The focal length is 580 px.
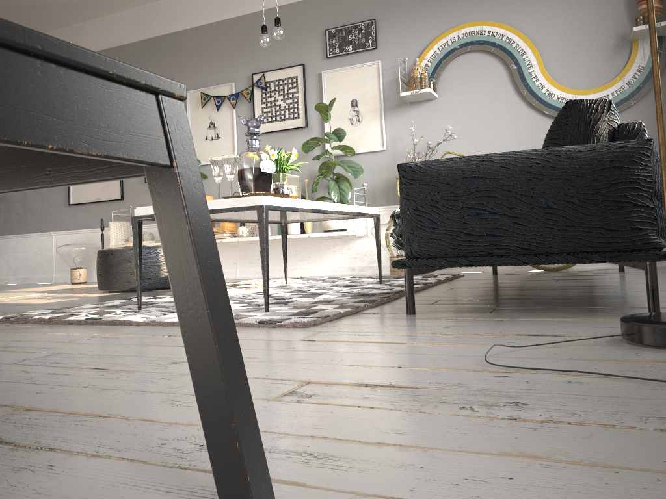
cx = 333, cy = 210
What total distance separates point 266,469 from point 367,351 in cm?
97

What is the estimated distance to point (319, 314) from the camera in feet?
7.38

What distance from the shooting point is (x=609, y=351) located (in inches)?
53.6

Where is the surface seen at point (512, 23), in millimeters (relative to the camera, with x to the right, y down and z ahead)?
(1456, -1522, 4676)

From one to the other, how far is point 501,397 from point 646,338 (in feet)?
1.92

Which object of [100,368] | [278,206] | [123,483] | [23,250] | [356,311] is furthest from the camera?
[23,250]

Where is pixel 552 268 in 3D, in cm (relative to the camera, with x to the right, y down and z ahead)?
(164, 43, 429)

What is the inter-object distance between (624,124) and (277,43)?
404 centimetres

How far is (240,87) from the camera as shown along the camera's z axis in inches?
226

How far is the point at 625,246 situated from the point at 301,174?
3.80 m

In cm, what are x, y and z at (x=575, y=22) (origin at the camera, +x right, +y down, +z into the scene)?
(189, -146, 448)

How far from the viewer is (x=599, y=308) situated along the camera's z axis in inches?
83.5

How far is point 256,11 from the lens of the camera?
5696 millimetres

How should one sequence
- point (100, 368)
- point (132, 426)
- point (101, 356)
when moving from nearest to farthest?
point (132, 426), point (100, 368), point (101, 356)

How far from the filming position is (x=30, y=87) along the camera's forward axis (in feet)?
1.39

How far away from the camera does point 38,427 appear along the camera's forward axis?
980 mm

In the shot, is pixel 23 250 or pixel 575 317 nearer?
pixel 575 317

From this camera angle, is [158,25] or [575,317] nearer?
[575,317]

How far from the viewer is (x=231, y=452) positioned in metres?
0.54

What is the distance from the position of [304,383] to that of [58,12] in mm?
6495

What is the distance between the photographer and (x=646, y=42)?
4235 mm

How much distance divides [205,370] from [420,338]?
1.19 metres

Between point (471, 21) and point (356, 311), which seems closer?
point (356, 311)
